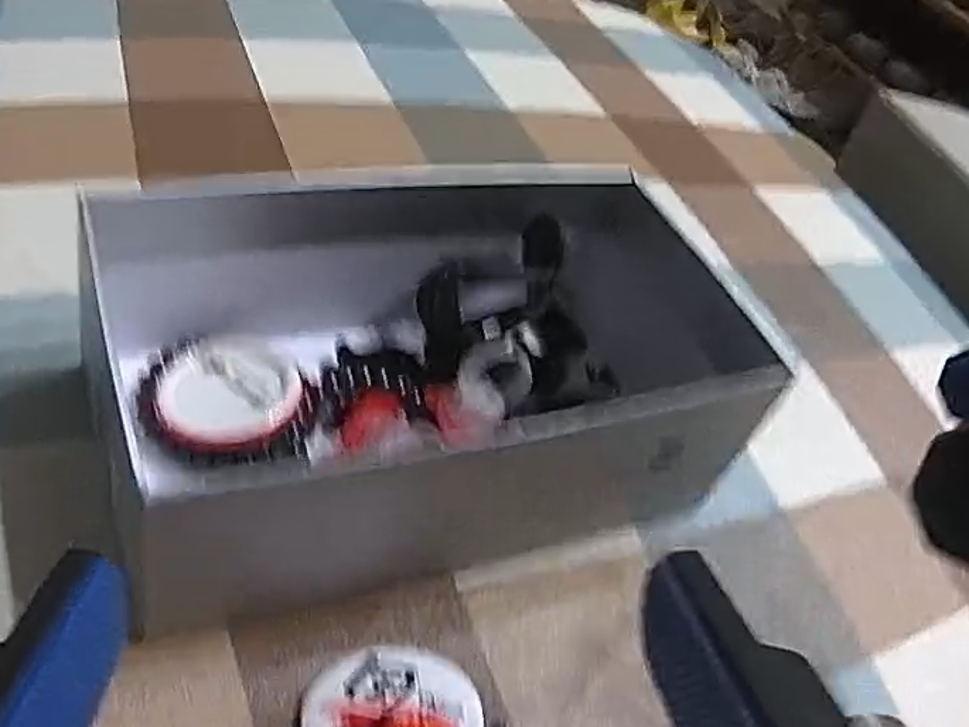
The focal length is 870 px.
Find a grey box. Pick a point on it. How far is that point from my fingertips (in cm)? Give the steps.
Where the fingertips would meet: pixel (381, 574), depth ≈ 13.1 cm
Grey box: pixel (266, 256), depth ≈ 25.3 cm
Ahead = object depth - fingertip depth = 25.3 - 13.1 = 12.2 cm
Right of the fingertips ≈ -3.4 cm
Down from the fingertips ≈ -6.1 cm
Total distance = sqrt(ahead^2 + right^2 + down^2) = sqrt(12.2^2 + (-3.4)^2 + (-6.1)^2) = 14.1 cm
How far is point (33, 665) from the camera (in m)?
0.084
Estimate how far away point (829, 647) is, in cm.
24.0
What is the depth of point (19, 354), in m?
0.254
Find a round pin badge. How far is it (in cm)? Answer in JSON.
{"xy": [392, 723], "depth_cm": 18.8}
